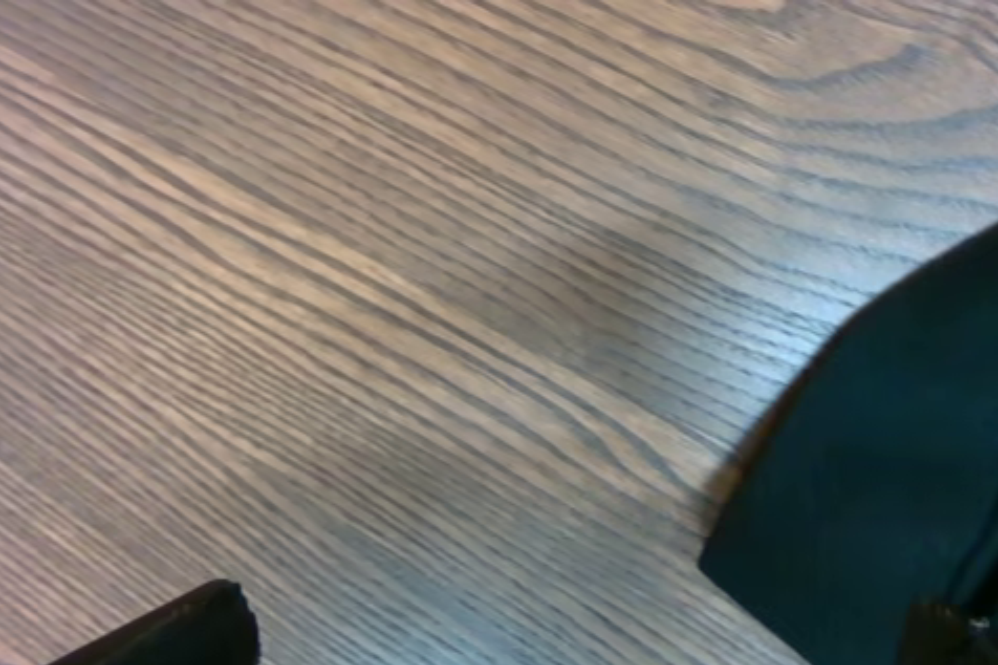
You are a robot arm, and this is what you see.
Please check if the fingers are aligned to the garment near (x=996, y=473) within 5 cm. no
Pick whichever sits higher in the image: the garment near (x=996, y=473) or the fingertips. the garment near (x=996, y=473)
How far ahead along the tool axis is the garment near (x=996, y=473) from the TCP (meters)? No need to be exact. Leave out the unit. 0.07
